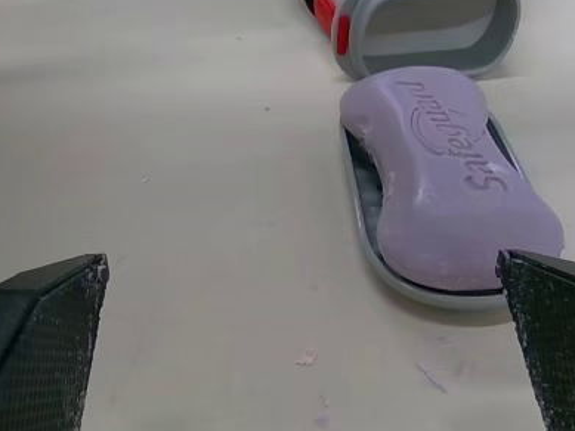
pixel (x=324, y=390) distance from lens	141 millimeters.
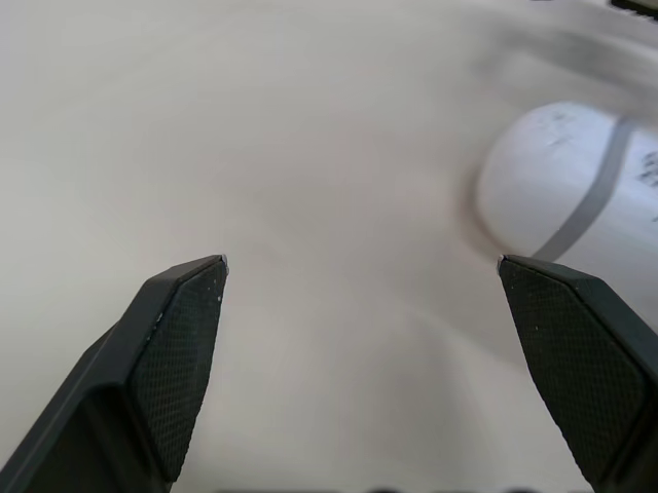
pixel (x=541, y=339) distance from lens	83 millimeters.
